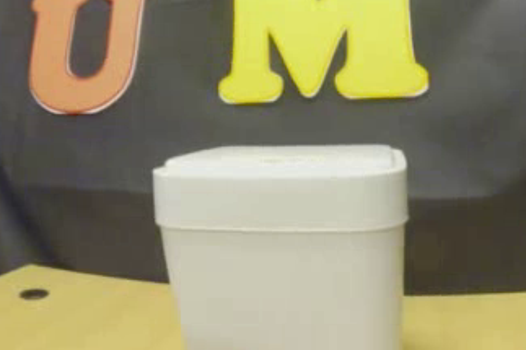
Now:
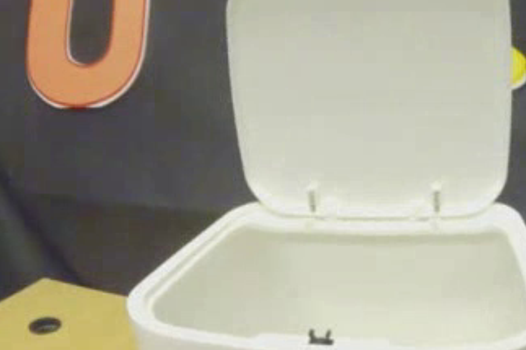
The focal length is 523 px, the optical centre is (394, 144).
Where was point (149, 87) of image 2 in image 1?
[135, 97]
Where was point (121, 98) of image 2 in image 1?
[112, 106]
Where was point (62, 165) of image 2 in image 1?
[55, 160]
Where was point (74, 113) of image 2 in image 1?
[70, 117]
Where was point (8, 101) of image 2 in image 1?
[10, 108]
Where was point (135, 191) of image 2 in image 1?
[119, 181]
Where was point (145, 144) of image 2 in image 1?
[130, 141]
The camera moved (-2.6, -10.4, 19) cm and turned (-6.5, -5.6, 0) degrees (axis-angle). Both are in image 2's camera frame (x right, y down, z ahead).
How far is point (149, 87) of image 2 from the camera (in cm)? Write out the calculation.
Same point in image 1: (135, 97)
Lens distortion: too large to triangulate
Depth by eye ≈ 69.8 cm
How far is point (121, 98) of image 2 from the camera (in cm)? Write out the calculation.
Same point in image 1: (112, 106)
Lens distortion: too large to triangulate
Depth by eye ≈ 70.7 cm
